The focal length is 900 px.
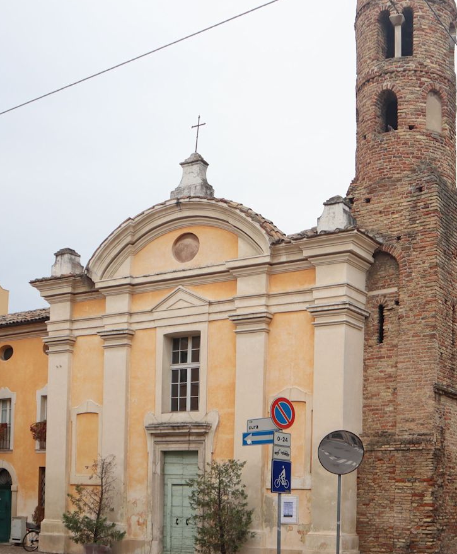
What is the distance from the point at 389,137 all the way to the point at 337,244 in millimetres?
3113

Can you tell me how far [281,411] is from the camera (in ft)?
45.1

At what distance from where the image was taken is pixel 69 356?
22159mm

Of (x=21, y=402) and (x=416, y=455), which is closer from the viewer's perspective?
(x=416, y=455)

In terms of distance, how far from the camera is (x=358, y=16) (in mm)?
21009

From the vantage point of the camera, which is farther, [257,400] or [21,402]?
[21,402]

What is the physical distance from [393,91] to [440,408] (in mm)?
7118

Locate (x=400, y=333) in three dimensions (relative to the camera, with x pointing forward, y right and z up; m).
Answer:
(18.06, 3.45, -1.14)

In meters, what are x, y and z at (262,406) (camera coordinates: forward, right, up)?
(18.56, 0.70, -2.66)

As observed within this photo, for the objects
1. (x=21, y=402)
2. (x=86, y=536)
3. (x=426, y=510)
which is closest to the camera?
(x=426, y=510)

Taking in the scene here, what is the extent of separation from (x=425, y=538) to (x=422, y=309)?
14.2ft

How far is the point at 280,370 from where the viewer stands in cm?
1867

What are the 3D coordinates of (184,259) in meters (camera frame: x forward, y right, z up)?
(20.83, -1.02, 0.39)

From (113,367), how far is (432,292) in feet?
25.4

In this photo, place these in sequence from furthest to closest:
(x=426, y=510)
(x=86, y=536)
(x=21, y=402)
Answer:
(x=21, y=402) > (x=86, y=536) > (x=426, y=510)

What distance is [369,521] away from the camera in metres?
17.6

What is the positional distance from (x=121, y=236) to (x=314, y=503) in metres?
7.97

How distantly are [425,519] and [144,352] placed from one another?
24.5 ft

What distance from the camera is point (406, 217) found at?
60.8 ft

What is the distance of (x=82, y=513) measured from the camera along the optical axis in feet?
67.6

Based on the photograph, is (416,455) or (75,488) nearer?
(416,455)

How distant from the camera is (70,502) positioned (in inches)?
838

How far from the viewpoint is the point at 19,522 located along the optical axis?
2280cm
